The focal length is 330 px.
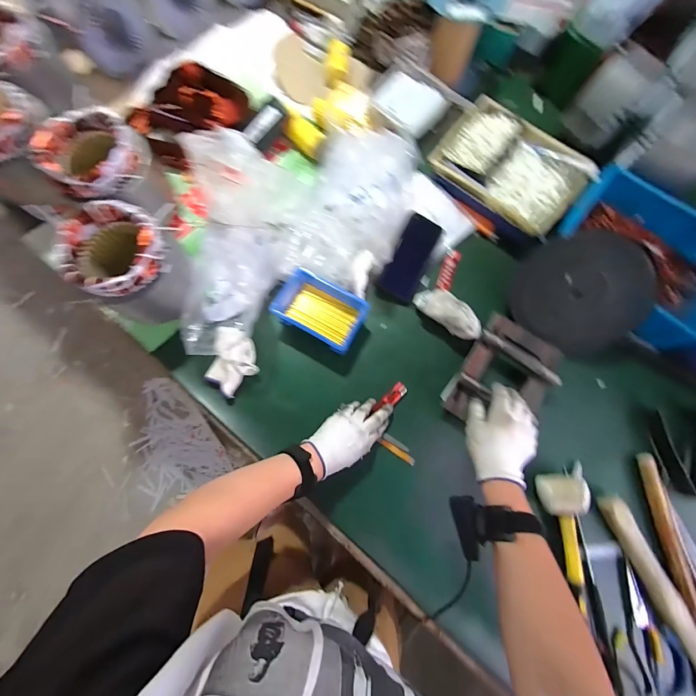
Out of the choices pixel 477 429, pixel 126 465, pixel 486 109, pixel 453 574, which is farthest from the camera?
pixel 126 465

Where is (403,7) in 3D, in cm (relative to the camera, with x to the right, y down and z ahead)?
(11.6, -71.5, 68.7)

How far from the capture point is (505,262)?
0.649 m

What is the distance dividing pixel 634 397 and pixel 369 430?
52.5 cm

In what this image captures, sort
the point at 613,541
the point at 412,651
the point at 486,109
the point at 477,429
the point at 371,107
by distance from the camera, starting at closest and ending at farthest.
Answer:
the point at 477,429 < the point at 613,541 < the point at 486,109 < the point at 371,107 < the point at 412,651

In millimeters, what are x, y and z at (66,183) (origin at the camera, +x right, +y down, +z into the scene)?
(-427, -249, 496)

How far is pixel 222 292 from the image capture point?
61.9 cm

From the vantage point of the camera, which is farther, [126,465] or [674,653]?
[126,465]

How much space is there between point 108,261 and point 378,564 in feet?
2.176

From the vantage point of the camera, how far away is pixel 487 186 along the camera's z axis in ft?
2.062

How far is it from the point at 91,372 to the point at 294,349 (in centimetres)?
128.4

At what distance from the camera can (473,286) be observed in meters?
0.698

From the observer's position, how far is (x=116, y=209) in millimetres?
488

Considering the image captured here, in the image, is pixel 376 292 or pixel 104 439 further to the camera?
pixel 104 439

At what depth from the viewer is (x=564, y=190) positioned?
0.617m

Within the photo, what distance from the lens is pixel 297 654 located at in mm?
230

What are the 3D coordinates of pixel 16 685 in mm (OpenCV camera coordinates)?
(-173, 177, 171)

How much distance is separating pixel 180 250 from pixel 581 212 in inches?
27.05

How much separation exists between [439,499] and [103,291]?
59.6 centimetres

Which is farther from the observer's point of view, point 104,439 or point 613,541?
point 104,439

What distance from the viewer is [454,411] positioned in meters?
0.559

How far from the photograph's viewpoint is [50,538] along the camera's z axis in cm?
128.5

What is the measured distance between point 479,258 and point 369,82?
0.485m
